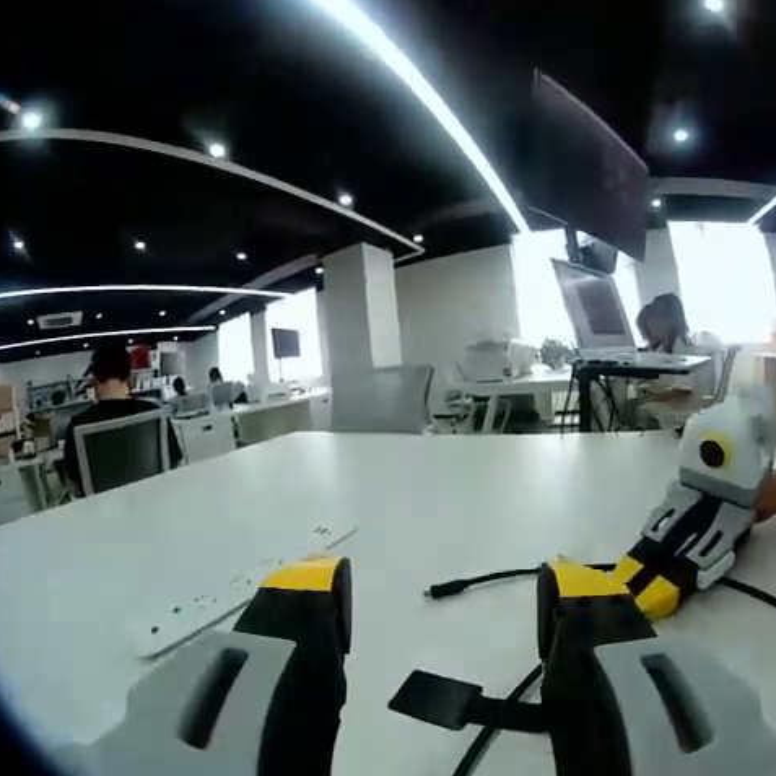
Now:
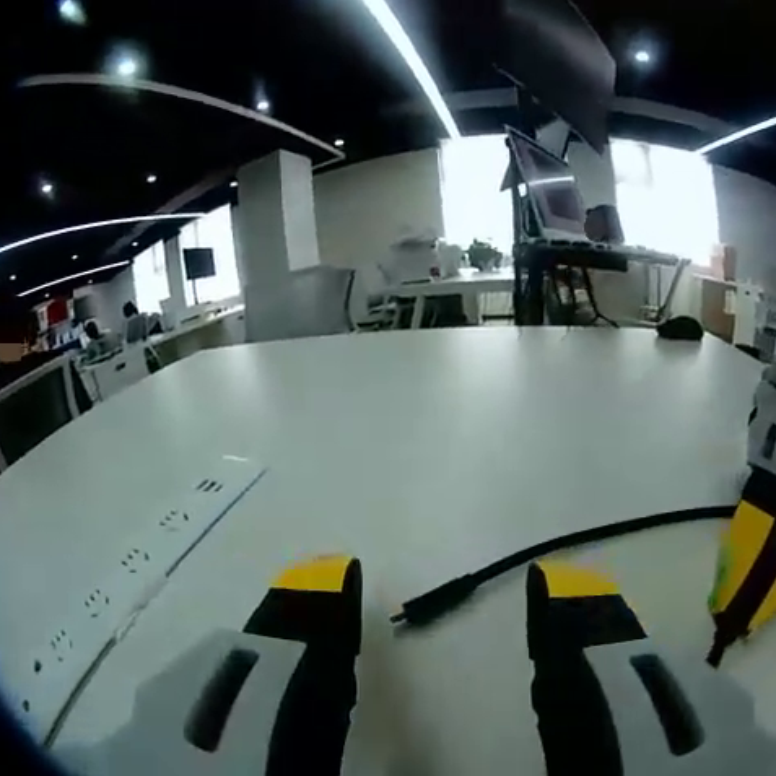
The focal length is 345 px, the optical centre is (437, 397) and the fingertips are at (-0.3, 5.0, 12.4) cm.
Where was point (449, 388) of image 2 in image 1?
[506, 484]
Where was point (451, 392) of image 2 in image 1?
[507, 488]
